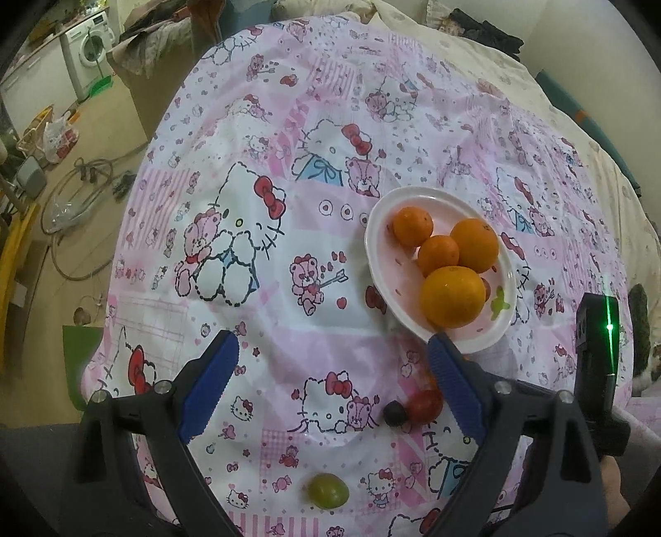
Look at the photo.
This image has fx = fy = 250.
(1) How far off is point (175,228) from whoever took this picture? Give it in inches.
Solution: About 8.3 in from the camera.
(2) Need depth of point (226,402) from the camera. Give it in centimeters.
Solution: Its depth is about 15.8 cm.
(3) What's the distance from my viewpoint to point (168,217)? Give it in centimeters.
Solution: Roughly 22.1 cm from the viewpoint.
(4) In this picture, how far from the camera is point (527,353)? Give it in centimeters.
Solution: About 22.2 cm.
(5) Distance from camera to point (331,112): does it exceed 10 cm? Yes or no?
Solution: yes
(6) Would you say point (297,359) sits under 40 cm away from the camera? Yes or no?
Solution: yes
